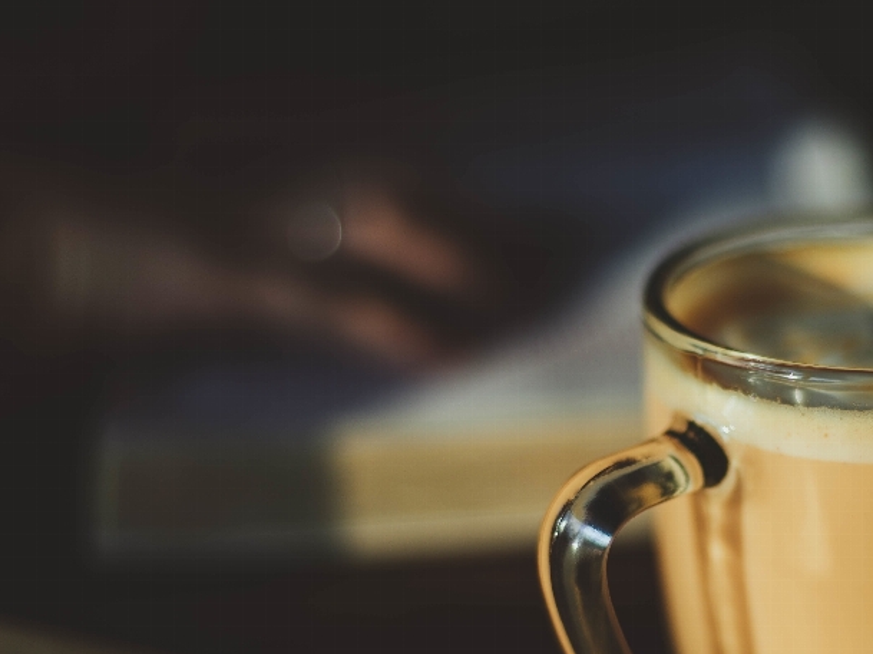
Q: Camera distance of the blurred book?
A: 13.9 inches
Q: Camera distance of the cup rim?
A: 11.3 inches
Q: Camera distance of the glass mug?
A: 9.0 inches
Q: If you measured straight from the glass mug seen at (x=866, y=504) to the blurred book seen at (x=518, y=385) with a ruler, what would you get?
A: 5.6 inches
